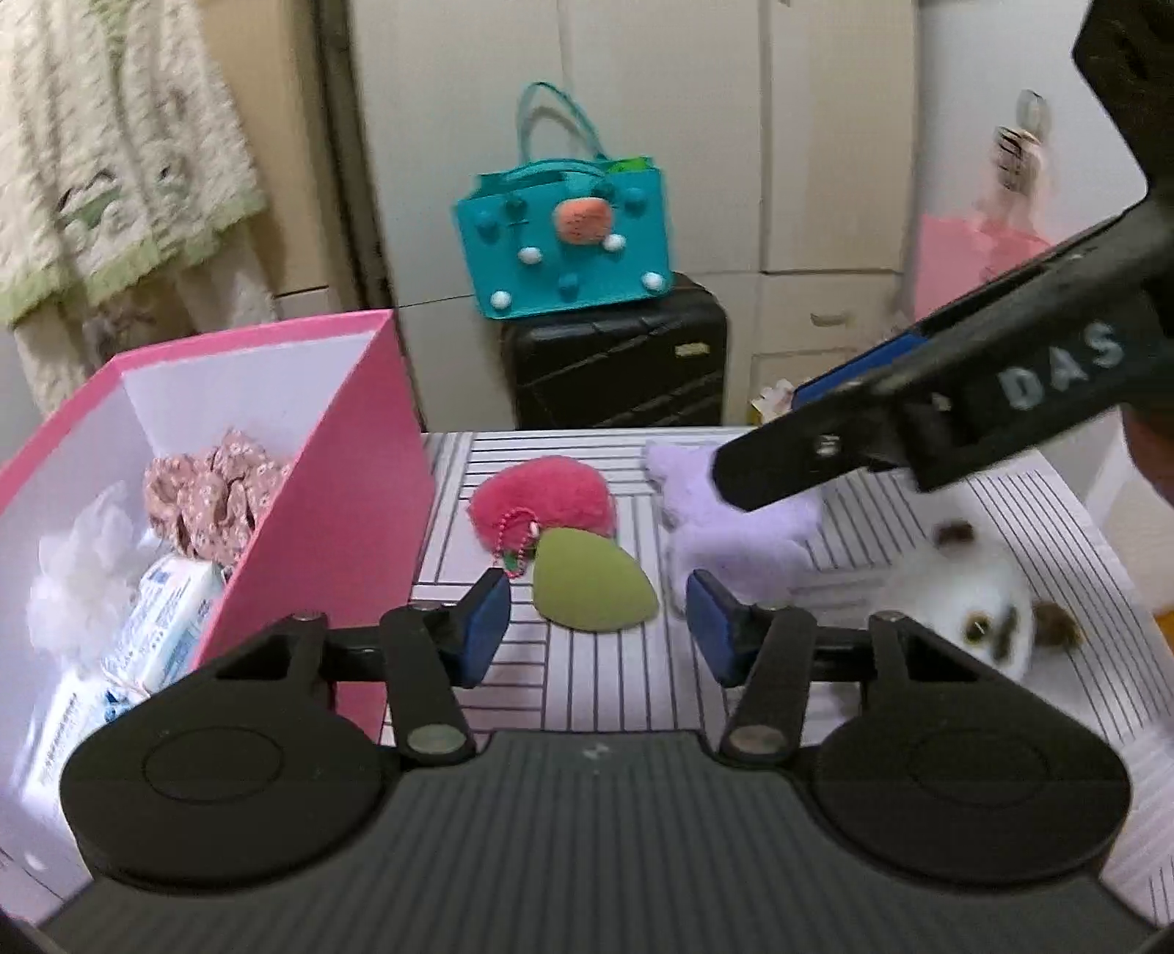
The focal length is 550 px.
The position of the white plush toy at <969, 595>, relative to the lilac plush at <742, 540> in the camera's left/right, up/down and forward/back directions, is 6 centimetres right, 1 centimetre down and 8 centimetres back.
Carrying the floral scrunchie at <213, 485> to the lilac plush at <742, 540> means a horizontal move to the right in the frame.
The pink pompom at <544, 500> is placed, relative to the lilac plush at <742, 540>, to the left in this shot.
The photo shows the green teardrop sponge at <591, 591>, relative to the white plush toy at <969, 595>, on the left.
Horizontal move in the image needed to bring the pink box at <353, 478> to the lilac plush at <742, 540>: right.
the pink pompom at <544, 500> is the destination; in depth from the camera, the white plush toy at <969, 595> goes farther
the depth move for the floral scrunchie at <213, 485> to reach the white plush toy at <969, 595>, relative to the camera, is closer
